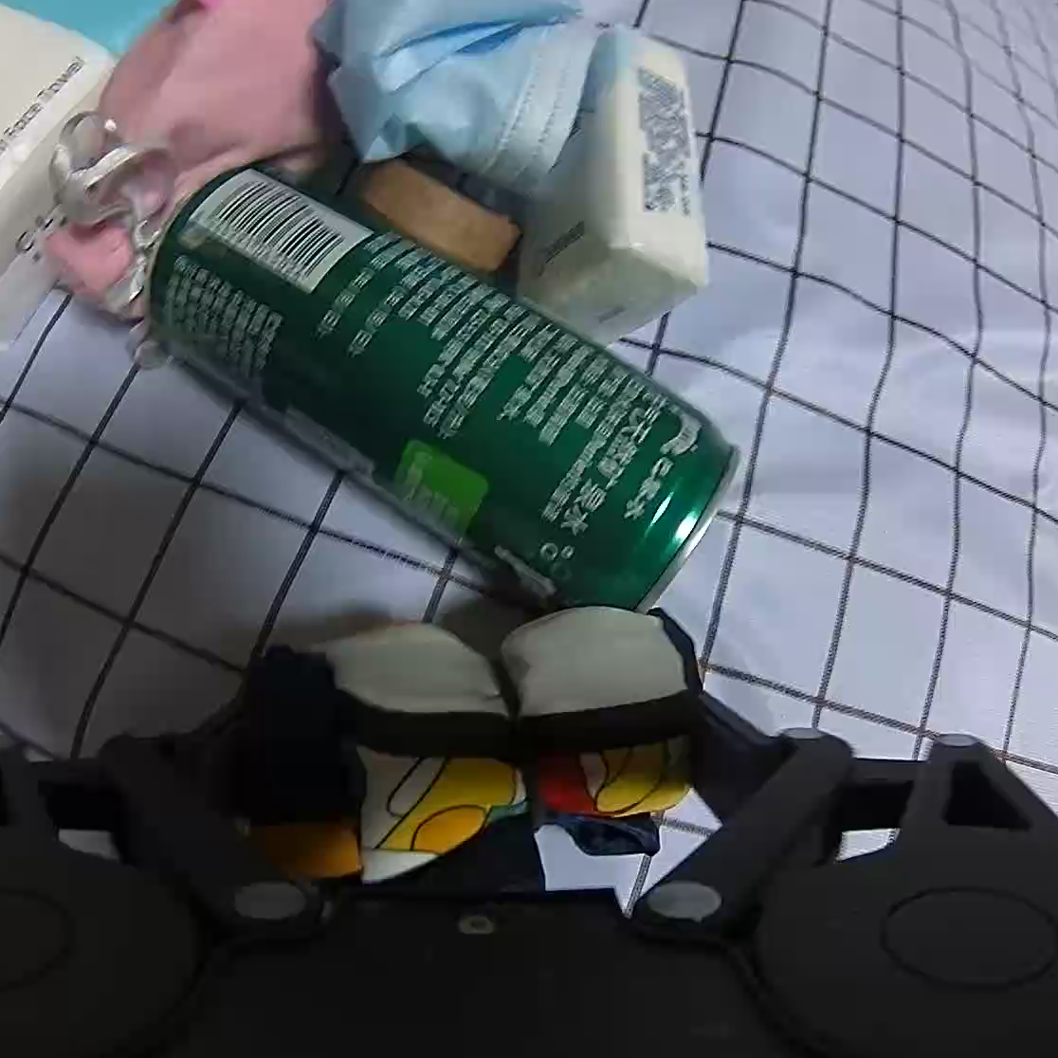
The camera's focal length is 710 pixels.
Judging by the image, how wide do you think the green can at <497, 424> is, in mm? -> 47 mm
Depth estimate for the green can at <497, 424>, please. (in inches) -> 5.0 in
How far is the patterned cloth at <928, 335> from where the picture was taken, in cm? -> 17.6 cm
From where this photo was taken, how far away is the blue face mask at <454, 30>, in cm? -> 12.2 cm
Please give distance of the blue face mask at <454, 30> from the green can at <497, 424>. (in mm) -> 86 mm
